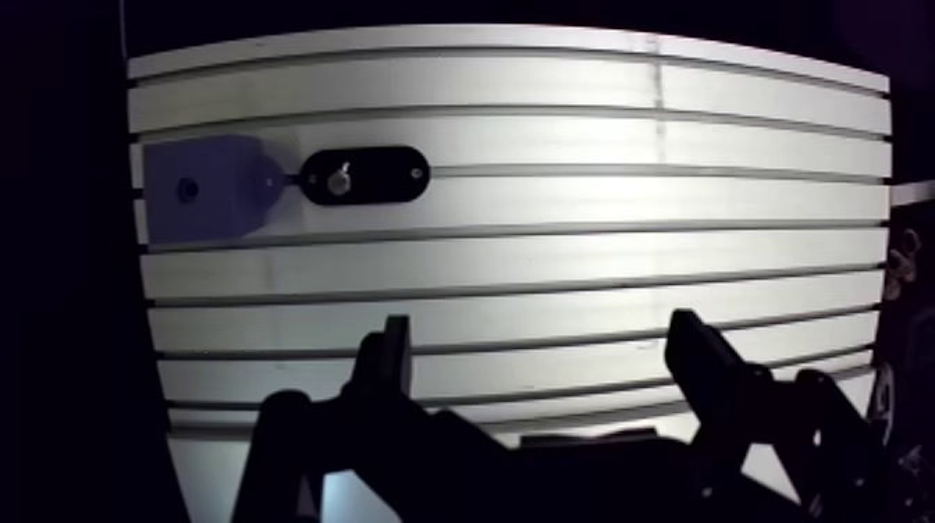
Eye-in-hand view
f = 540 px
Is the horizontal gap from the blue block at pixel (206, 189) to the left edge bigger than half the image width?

no

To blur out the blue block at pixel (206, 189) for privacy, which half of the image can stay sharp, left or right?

right

